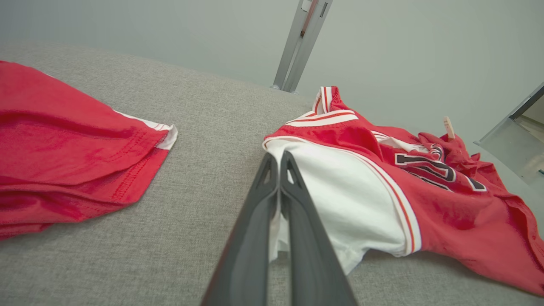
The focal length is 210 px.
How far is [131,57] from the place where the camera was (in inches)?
12.68

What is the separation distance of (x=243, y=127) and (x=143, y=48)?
53.6cm

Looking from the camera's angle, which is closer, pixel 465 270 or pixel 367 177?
pixel 367 177

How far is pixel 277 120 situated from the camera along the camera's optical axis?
280 mm

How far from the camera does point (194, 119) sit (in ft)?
0.758

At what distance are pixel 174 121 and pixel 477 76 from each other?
0.989 metres

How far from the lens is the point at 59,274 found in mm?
109

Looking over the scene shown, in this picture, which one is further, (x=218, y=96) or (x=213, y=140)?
(x=218, y=96)

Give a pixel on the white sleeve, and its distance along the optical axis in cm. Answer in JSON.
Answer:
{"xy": [340, 200], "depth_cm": 13.6}

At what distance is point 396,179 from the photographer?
0.153 metres

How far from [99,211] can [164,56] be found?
1.962ft

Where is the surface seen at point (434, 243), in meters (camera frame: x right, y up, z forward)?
(0.128, -0.076, 0.159)

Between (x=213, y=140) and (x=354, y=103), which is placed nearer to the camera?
(x=213, y=140)

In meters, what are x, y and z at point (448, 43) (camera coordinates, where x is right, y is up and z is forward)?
(0.549, 0.317, 0.624)

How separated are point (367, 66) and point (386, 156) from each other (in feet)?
1.768

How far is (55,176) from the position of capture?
0.130 meters

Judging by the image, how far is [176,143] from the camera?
19.7 cm

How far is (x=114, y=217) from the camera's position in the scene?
0.138 meters
